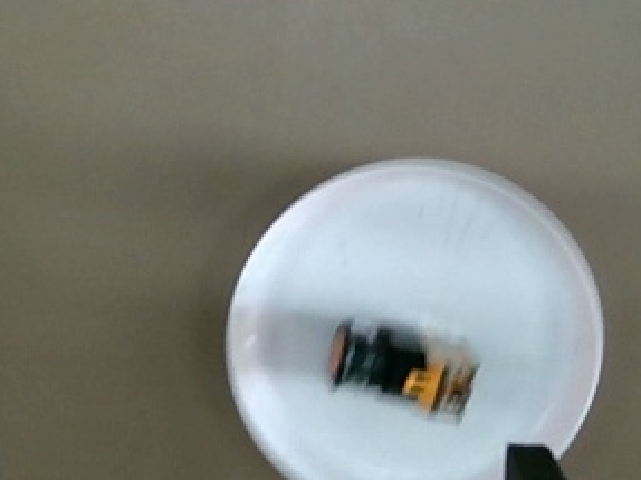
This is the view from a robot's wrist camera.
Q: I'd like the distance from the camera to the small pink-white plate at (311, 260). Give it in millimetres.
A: About 446 mm
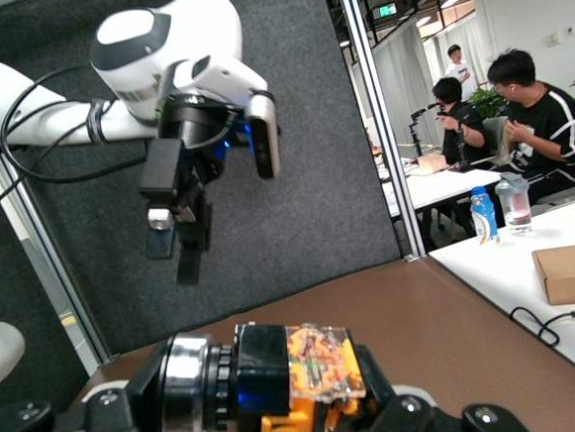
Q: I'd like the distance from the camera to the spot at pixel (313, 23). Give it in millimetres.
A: About 1293 mm
